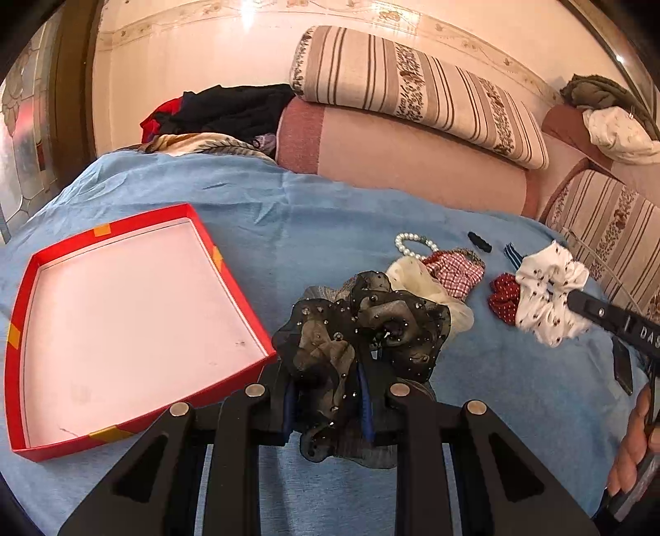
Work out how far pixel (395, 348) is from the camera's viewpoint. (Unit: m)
0.106 m

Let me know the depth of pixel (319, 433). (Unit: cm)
8.4 cm

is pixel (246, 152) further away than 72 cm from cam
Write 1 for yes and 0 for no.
0

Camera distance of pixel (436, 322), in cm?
11.1 cm

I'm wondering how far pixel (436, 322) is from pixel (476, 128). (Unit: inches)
23.1 in

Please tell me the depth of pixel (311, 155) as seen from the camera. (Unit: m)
0.533 m

